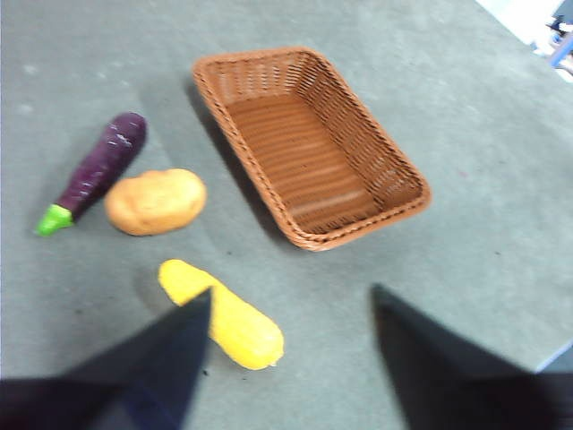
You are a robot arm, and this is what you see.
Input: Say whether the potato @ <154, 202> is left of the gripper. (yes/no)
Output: yes
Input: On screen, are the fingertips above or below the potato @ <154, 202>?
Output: below
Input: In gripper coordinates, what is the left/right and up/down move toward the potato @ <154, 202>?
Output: 13.0 cm to the left, then 5.0 cm down
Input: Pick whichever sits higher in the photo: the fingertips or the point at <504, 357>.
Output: the fingertips
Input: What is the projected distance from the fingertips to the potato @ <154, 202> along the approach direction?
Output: approximately 24.7 cm
